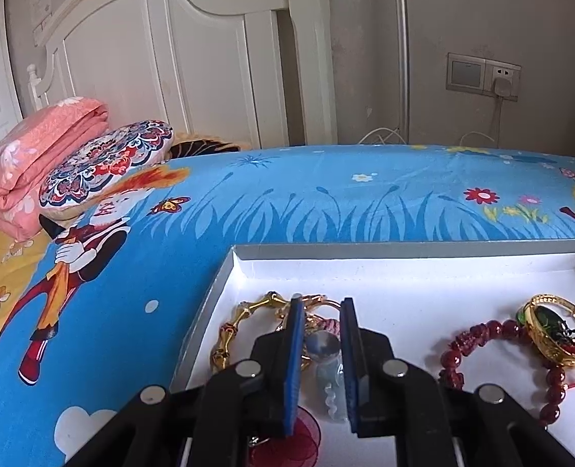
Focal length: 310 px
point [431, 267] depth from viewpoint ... 18.6 cm
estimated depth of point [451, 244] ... 18.0 cm
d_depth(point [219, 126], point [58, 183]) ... 28.7 cm
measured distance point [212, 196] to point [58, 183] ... 46.6 cm
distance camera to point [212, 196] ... 32.6 cm
